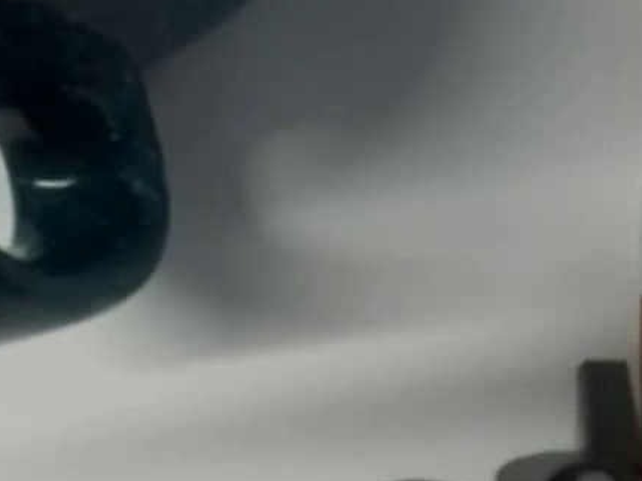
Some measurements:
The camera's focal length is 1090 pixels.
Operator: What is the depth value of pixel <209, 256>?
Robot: about 200 mm
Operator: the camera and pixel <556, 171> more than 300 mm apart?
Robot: no
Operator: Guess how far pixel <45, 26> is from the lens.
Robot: about 149 mm
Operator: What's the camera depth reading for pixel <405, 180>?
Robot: about 191 mm
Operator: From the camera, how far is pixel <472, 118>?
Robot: about 187 mm
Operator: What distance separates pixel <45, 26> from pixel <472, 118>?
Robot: about 71 mm
